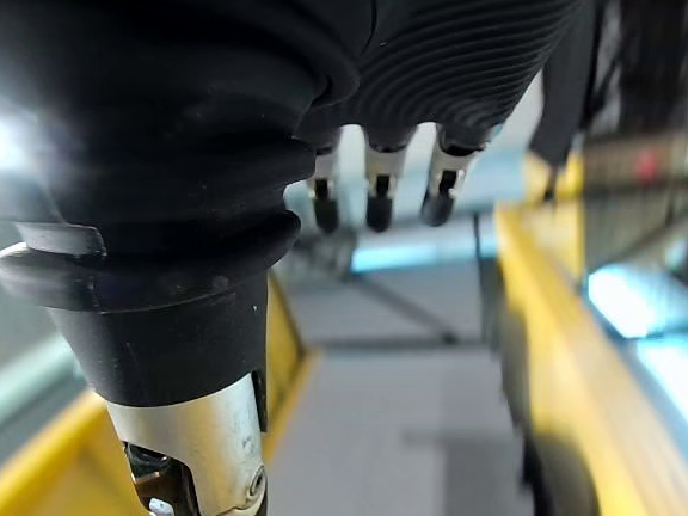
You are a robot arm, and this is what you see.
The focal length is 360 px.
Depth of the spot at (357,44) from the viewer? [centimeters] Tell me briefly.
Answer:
The spot at (357,44) appears at a camera distance of 6.6 centimeters.
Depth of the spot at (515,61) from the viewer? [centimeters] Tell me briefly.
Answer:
The spot at (515,61) appears at a camera distance of 8.5 centimeters.
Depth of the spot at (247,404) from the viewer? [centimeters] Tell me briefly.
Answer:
The spot at (247,404) appears at a camera distance of 8.1 centimeters.
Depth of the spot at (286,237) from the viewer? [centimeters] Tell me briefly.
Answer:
The spot at (286,237) appears at a camera distance of 7.4 centimeters.
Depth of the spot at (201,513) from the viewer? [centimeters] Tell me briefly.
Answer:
The spot at (201,513) appears at a camera distance of 8.1 centimeters.
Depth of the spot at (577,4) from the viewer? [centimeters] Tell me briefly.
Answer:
The spot at (577,4) appears at a camera distance of 7.6 centimeters.
